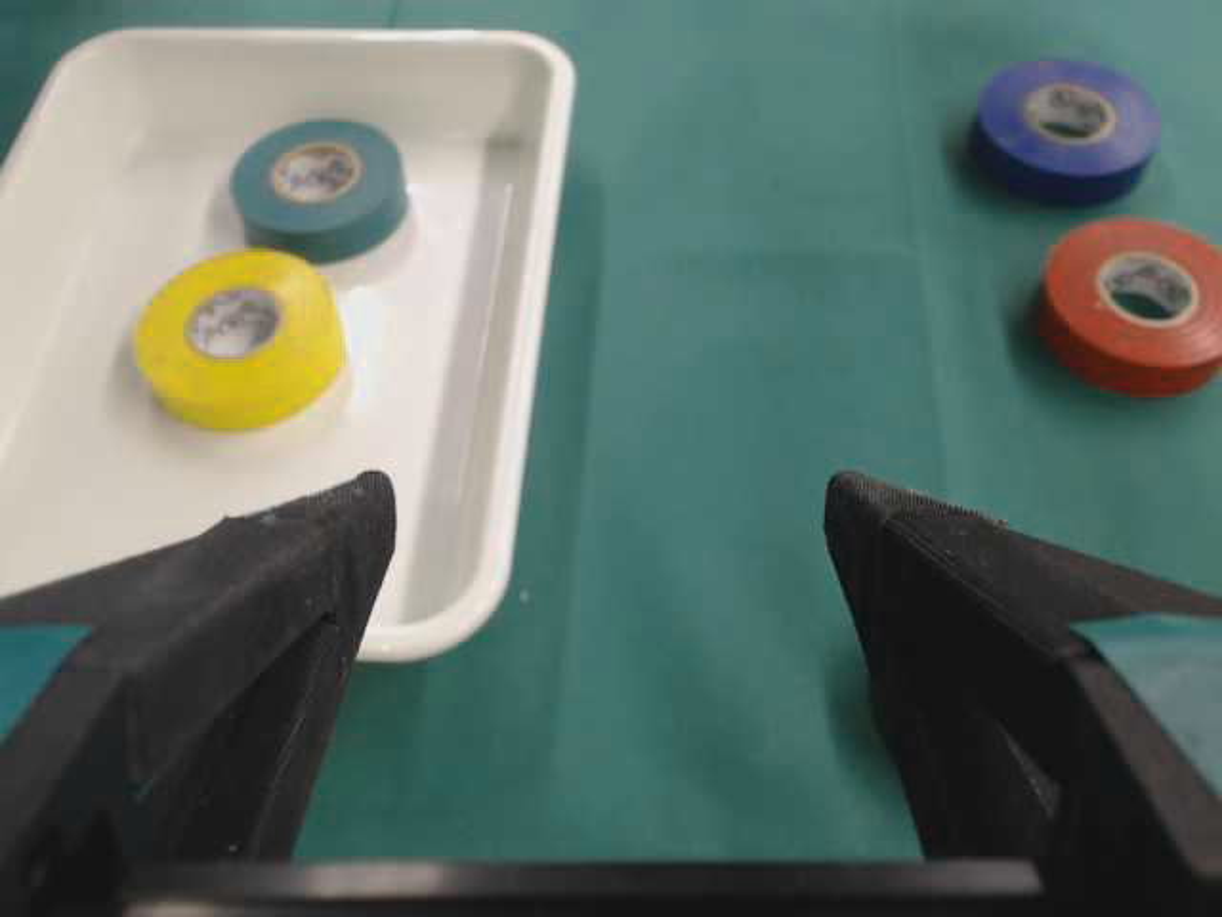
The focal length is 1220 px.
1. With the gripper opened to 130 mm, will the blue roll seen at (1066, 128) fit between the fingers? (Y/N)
Y
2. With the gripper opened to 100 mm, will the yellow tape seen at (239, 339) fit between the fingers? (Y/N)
Y
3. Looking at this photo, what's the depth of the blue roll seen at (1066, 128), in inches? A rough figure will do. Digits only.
20
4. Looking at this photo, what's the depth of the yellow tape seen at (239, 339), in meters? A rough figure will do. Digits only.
0.46
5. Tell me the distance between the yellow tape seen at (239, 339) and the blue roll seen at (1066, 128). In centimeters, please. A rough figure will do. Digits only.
35
